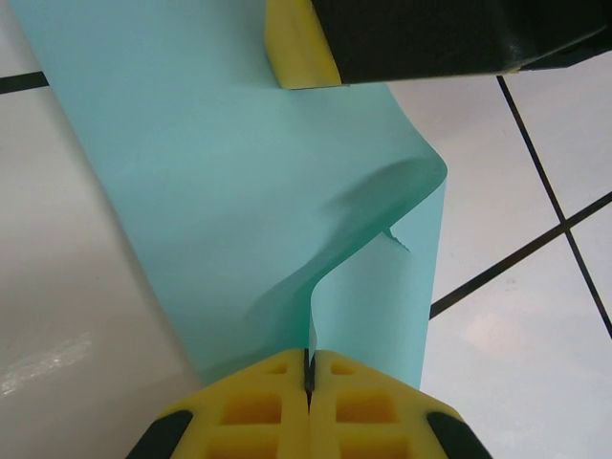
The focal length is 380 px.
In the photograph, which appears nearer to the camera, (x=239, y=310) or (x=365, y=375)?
(x=365, y=375)

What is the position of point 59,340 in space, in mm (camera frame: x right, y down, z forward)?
(-55, 25, 85)

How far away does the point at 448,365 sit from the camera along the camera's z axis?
122 mm

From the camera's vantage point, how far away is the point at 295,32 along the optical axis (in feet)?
0.29

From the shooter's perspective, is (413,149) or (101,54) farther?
(413,149)

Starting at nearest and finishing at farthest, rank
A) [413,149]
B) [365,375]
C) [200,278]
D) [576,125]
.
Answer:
1. [365,375]
2. [200,278]
3. [413,149]
4. [576,125]

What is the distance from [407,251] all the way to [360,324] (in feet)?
0.10

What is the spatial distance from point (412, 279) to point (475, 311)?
0.097 ft

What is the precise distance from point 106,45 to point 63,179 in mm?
38

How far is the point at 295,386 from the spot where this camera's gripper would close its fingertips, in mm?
22

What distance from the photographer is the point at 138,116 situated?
0.10 metres

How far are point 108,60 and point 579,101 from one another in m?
0.20

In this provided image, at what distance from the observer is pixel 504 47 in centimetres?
6.3

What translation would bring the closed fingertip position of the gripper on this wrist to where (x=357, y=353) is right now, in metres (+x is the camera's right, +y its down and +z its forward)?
(0.014, 0.001, 0.014)

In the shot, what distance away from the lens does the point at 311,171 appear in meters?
0.12

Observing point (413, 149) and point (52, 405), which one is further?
point (413, 149)

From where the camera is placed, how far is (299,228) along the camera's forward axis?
11.1 cm

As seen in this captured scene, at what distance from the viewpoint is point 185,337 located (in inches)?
3.73

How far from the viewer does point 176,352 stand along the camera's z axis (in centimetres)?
9.3

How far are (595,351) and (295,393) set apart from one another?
0.14 meters

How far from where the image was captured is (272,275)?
0.346ft

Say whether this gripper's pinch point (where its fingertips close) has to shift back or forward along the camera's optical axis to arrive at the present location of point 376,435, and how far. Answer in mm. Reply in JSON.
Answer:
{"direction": "back", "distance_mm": 35}

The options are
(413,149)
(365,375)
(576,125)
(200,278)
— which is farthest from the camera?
(576,125)

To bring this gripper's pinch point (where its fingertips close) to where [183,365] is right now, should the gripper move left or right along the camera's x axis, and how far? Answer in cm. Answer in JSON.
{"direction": "left", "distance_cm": 3.1}

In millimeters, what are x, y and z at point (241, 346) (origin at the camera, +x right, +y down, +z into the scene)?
(-17, 30, 99)

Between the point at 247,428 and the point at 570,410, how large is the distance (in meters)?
0.14

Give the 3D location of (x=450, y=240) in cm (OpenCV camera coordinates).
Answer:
(5.1, 0.3, 13.2)
